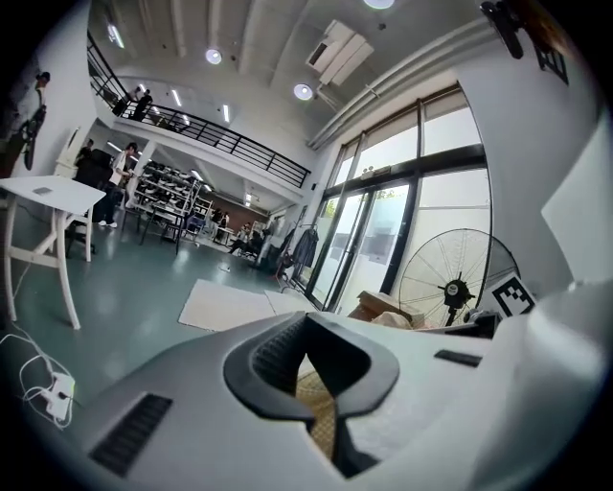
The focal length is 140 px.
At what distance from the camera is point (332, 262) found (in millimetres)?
2779

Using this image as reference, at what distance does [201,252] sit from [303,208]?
303.3 centimetres

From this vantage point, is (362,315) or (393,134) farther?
(393,134)

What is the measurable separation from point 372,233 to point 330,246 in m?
1.03

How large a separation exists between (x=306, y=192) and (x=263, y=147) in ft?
6.88

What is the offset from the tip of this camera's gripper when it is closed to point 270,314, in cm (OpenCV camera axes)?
(-44.1, 87.7, 166.6)

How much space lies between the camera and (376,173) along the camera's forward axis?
2.35m

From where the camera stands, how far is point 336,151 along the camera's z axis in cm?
422.1

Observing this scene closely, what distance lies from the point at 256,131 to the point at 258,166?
1.46 metres

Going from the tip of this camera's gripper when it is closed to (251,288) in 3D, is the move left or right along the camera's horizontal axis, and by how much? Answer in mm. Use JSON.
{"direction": "left", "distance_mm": 912}

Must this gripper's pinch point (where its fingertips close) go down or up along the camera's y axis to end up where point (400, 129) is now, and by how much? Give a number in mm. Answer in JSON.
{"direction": "up", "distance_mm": 2378}

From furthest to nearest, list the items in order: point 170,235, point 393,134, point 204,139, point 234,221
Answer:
1. point 234,221
2. point 204,139
3. point 170,235
4. point 393,134

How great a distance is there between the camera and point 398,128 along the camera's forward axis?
2.26 meters

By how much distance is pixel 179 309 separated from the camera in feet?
3.44

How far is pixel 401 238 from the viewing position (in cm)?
167.4

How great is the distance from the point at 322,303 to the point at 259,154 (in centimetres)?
473.6

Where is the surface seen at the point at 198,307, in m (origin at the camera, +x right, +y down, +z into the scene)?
(-1.075, 0.659, 1.234)

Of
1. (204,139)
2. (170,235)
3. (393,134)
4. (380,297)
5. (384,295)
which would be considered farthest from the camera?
(204,139)

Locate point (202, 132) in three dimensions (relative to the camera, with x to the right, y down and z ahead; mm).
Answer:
(-3250, -3564, 3439)

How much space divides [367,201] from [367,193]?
0.736ft

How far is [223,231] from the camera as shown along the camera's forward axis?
6102 millimetres

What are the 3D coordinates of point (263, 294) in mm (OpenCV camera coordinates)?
(-665, 867, 2320)

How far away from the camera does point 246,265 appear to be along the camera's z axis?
3.78 meters

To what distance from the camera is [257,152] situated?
4276 millimetres

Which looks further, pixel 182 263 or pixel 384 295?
pixel 182 263

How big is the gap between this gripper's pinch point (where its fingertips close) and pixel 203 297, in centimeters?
186.4

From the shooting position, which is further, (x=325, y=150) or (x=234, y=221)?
(x=234, y=221)
